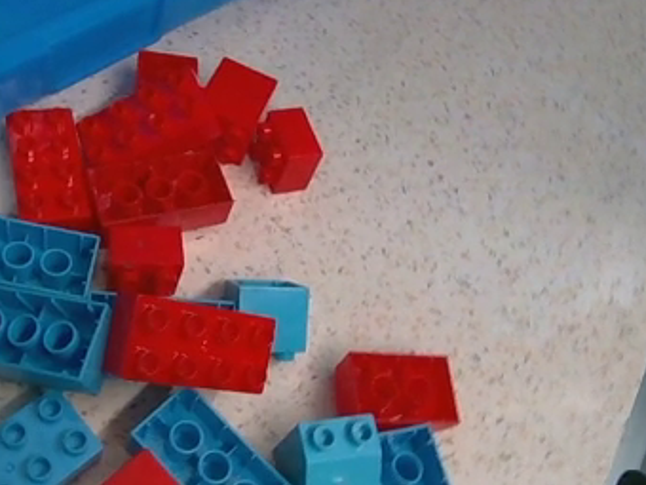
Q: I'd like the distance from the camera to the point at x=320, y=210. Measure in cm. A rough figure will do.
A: 39 cm
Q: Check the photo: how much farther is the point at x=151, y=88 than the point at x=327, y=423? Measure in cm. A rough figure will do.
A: 6 cm
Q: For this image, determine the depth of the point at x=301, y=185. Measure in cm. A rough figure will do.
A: 39 cm
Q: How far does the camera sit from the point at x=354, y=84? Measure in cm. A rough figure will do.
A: 45 cm
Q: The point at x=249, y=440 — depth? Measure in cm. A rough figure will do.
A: 32 cm
